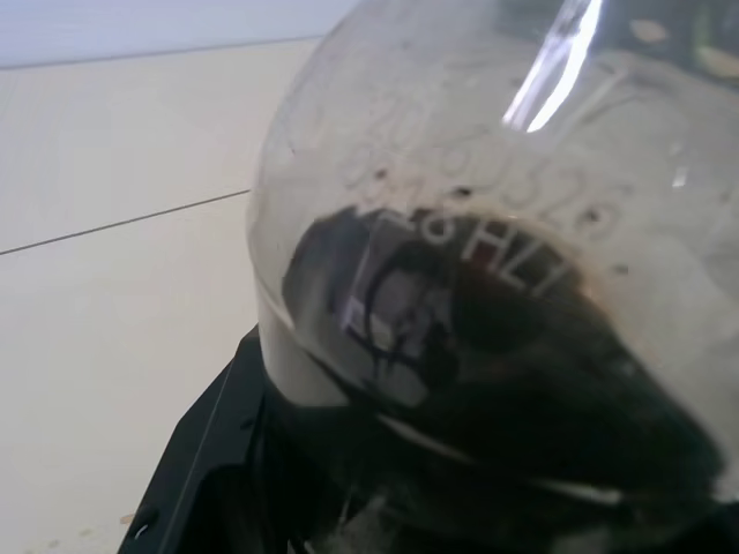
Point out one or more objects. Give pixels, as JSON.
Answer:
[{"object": "dark drink", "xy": [543, 439]}]

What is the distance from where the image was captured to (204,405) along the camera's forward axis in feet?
0.23

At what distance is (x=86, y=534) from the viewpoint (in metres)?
0.13

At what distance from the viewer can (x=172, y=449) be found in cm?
6.5
